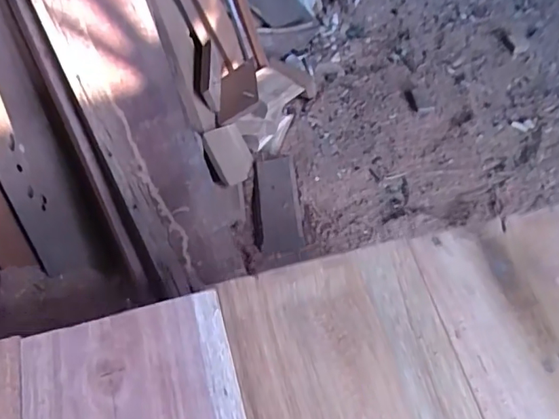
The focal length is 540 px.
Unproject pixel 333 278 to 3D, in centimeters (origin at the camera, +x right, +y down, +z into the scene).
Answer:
(5.0, 6.4, 50.5)

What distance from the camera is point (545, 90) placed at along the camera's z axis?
1.562 metres

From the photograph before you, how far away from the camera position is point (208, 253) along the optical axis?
117.7 cm

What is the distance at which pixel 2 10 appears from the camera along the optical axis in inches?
37.72

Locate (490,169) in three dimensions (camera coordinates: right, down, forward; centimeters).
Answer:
(55.0, -10.5, 141.3)

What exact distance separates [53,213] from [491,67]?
1277 mm

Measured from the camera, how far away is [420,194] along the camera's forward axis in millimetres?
1385

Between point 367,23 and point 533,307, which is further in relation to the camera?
point 367,23

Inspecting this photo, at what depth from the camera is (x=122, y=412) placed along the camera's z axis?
0.448 m

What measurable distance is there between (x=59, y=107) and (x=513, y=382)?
2.868 feet

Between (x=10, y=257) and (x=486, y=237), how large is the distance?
107.4 centimetres

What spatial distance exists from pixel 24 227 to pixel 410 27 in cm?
125.3

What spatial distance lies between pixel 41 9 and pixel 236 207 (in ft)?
2.094

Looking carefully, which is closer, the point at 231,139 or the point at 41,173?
the point at 41,173

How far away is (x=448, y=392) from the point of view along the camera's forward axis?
451 mm

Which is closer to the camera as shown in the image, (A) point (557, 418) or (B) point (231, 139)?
(A) point (557, 418)

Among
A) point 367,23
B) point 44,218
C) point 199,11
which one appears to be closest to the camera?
point 44,218

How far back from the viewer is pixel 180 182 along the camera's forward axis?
1101 mm

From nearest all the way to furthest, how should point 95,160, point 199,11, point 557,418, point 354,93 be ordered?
point 557,418 < point 95,160 < point 199,11 < point 354,93

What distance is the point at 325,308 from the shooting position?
492 millimetres

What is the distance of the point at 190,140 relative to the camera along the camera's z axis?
1087mm

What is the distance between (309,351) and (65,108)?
729mm

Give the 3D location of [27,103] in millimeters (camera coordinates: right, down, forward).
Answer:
(-486, -205, 1043)
